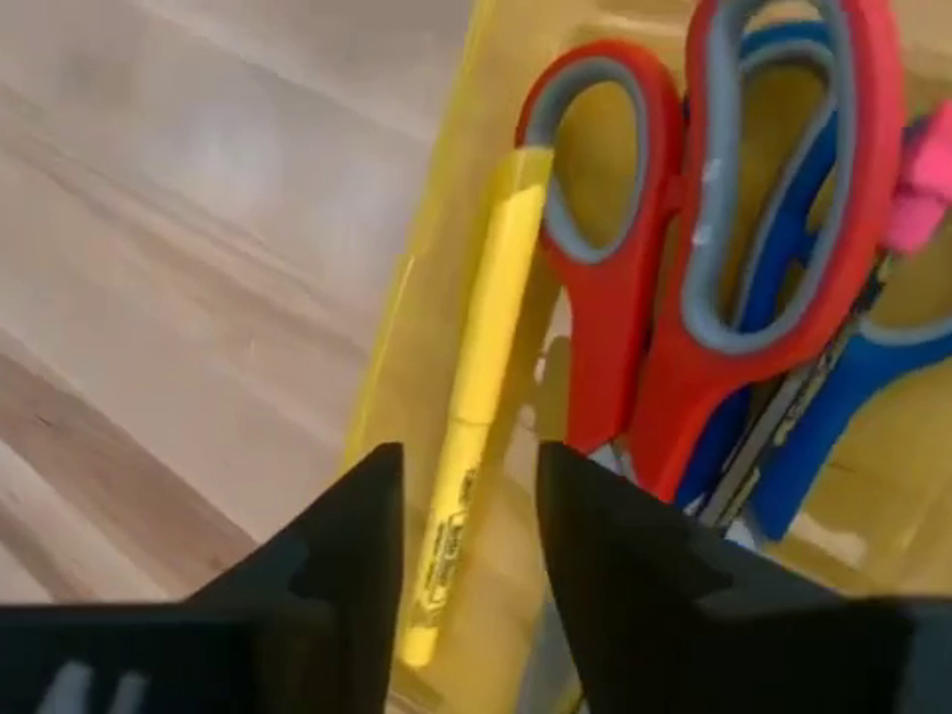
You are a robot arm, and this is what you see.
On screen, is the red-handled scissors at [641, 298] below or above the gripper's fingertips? above
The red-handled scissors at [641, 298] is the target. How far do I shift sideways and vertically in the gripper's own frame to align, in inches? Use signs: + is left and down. (-1.3, -0.8)
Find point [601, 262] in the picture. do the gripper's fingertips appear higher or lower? lower
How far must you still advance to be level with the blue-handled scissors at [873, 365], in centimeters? 1.7
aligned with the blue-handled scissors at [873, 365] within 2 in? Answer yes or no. no
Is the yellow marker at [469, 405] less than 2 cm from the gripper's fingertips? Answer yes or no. no
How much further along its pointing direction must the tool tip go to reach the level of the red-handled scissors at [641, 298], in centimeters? 2.8
